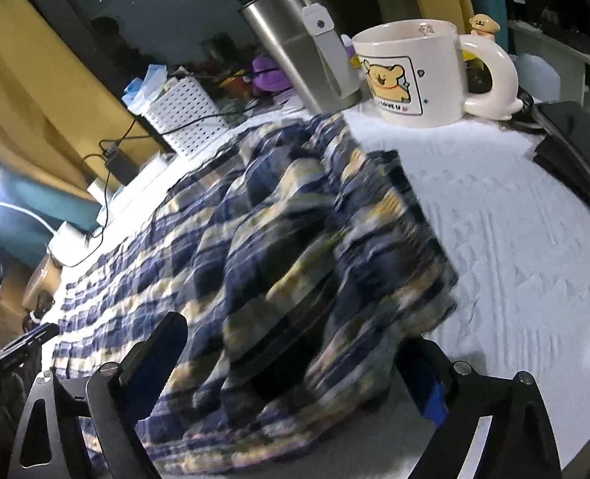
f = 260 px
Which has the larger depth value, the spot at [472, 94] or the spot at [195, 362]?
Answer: spot at [472, 94]
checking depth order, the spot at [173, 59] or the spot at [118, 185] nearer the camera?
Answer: spot at [173, 59]
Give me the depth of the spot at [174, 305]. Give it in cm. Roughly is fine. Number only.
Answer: 16
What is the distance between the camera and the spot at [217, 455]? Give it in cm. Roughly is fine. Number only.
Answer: 9
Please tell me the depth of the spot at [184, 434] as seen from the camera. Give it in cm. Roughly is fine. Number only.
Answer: 10
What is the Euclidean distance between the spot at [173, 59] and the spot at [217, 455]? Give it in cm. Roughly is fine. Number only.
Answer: 54
